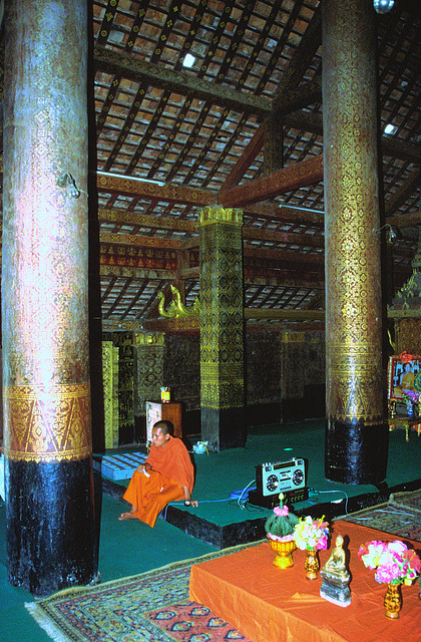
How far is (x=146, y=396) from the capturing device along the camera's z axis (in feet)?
32.2

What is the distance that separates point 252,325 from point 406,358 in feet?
11.4

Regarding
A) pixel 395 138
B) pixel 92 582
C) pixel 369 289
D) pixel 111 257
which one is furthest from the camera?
pixel 111 257

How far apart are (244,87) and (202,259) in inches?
108

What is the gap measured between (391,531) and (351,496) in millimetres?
671

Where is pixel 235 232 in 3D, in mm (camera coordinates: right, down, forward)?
(403, -1456, 8719)

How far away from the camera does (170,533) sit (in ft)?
16.4

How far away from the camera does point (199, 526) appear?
15.9 feet

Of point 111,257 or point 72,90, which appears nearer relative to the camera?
point 72,90

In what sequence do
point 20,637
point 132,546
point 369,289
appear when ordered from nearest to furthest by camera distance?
1. point 20,637
2. point 132,546
3. point 369,289

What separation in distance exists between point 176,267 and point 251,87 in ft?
17.7

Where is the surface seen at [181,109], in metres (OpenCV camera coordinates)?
(-0.45, -3.31, 8.34)

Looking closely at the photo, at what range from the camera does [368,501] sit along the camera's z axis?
18.5 feet

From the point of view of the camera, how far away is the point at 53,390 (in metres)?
3.67

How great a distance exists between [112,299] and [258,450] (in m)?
7.23

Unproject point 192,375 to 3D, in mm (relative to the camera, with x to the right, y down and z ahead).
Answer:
(-353, 1100, 10695)

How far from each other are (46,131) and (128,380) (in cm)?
631

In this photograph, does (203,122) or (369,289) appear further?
(203,122)

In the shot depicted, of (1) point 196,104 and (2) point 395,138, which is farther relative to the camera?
(2) point 395,138

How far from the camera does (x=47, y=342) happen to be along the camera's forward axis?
3.69m

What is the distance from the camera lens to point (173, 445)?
17.7 ft

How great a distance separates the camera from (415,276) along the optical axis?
1098 centimetres

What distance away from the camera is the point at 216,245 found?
848 cm
